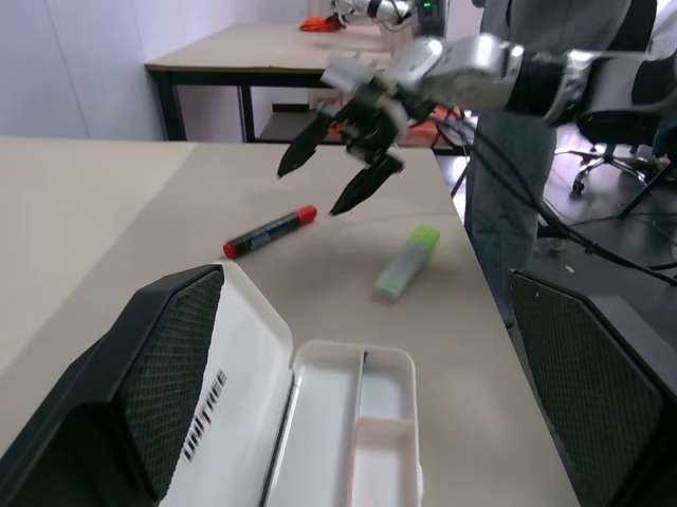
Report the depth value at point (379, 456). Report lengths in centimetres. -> 24.2 cm, roughly.
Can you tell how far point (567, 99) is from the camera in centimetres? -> The camera is 36.5 cm from point (567, 99).
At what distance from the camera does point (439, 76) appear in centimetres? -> 36.5 cm from the camera.
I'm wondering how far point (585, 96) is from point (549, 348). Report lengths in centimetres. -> Around 36.7 cm.
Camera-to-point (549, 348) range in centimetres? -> I'd say 8.5 cm.
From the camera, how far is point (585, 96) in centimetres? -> It's about 36.3 cm away.
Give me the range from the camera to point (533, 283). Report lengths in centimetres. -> 9.2 cm from the camera.
